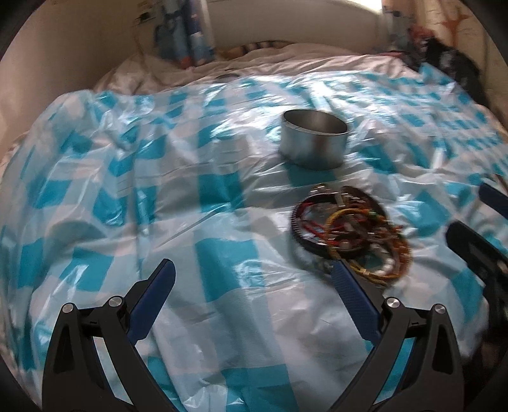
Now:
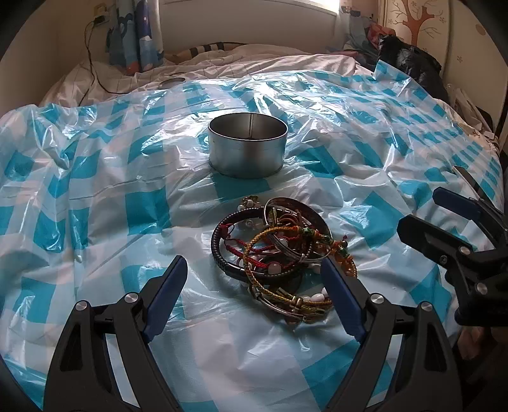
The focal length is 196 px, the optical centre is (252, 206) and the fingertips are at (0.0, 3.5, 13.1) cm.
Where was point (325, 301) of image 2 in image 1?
[387, 275]
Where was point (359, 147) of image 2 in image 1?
[411, 149]
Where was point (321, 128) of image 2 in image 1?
[378, 128]
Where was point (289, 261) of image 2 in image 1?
[358, 239]
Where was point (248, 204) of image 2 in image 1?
[320, 190]
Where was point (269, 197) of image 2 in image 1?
[338, 185]
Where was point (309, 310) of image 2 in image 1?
[374, 282]
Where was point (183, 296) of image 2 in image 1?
[262, 267]
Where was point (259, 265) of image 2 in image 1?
[332, 243]
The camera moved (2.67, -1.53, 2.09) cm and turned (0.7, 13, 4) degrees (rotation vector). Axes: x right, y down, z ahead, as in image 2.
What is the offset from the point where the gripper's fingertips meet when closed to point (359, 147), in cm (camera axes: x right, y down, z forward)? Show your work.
Match in image 1: (411, 149)
Lens distortion: too large to triangulate
Depth by eye ≈ 26.9 cm
Right of the camera ≈ 17.1 cm
Down from the camera ≈ -9.3 cm
Offset = (right, down, depth) − fingertips = (17.1, -9.3, 26.9) − (0.0, 3.5, 13.1) = (17.1, -12.8, 13.8) cm
Would closing now pinch that exact spot? no
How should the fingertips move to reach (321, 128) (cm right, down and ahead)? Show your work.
Match in image 1: (378, 128)
Lens distortion: too large to triangulate
Depth by eye ≈ 27.7 cm
Right of the camera ≈ 10.8 cm
Down from the camera ≈ -12.2 cm
Offset = (right, down, depth) − fingertips = (10.8, -12.2, 27.7) − (0.0, 3.5, 13.1) = (10.8, -15.7, 14.6) cm
Would closing now pinch that exact spot? no
